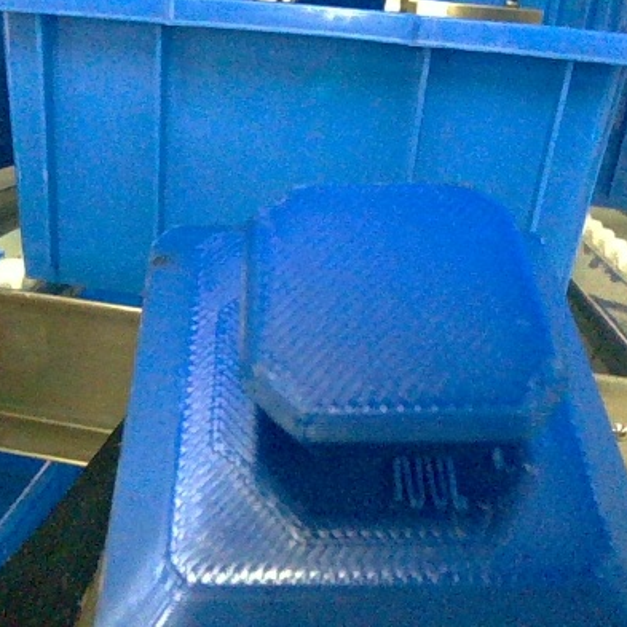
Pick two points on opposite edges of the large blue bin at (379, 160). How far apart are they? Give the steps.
Actual size ≈ 30.8 cm
Edge pixels: (14, 135), (593, 175)
Size in the image = sqrt((593 - 14)^2 + (175 - 135)^2) = 580 px
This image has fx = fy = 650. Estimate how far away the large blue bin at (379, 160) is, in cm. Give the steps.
Depth = focal length * actual size / size in the image = 650 * 30.8 / 580 = 34.5 cm
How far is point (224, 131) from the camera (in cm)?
33.2
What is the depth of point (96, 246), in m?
0.368
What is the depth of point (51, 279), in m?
0.377
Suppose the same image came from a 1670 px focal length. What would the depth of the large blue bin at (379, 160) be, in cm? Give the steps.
Depth = focal length * actual size / size in the image = 1670 * 30.8 / 580 = 88.7 cm
